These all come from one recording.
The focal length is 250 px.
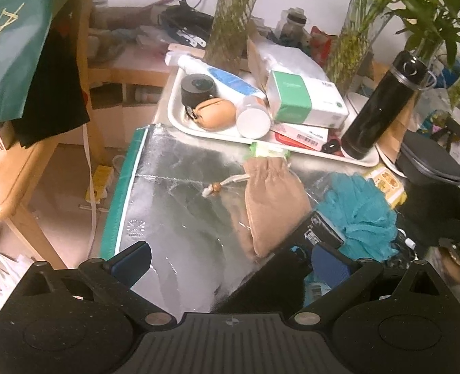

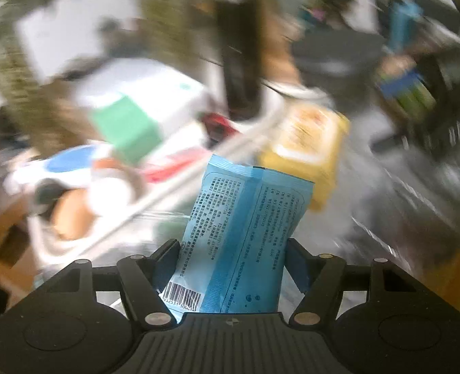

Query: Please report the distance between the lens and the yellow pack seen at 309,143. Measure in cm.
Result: 27.9 centimeters
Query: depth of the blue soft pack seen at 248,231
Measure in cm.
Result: 14.0 centimeters
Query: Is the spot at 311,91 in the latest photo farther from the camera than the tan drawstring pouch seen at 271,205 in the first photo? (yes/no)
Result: yes
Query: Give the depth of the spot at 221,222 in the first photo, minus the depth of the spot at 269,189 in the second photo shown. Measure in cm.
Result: 16.3 centimeters
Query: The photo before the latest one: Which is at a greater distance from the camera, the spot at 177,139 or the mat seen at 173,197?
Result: the spot at 177,139
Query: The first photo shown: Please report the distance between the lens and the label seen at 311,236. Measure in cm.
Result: 26.7 centimeters
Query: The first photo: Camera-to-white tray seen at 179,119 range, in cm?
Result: 39.2 centimeters
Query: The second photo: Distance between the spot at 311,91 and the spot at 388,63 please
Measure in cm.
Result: 22.2 centimeters
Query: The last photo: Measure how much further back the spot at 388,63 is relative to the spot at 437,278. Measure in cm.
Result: 21.1 centimeters
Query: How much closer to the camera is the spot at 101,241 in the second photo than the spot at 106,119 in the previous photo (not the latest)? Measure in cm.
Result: 45.7 centimeters
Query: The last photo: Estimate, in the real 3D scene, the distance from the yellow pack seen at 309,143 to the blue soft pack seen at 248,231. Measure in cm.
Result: 17.7 centimeters
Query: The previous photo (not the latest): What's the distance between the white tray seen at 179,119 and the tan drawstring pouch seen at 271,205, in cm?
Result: 20.3 centimeters
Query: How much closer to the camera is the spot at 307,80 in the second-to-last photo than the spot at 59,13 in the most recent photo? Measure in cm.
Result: 11.5 centimeters
